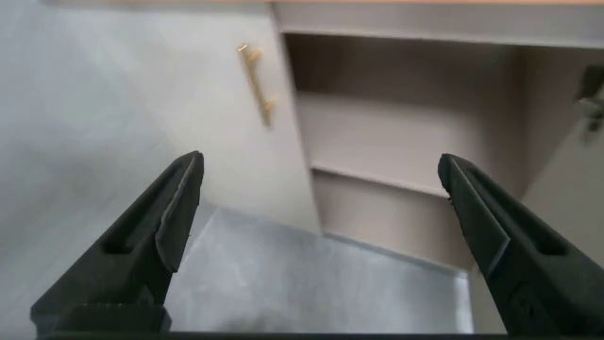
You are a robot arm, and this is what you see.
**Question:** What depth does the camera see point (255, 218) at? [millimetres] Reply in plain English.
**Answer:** Point (255, 218) sits 1044 millimetres from the camera.

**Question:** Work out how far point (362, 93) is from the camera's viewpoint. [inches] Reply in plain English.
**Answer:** The distance from the camera to point (362, 93) is 29.3 inches.

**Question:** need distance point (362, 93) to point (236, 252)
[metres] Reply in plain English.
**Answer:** The distance separating point (362, 93) and point (236, 252) is roughly 0.626 metres.

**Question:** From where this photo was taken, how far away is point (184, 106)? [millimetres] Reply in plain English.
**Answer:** The distance from the camera to point (184, 106) is 629 millimetres.

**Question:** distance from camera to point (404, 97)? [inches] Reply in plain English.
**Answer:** Along the camera's viewing axis, point (404, 97) is 27.9 inches out.

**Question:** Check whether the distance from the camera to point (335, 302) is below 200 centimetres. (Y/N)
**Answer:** Y

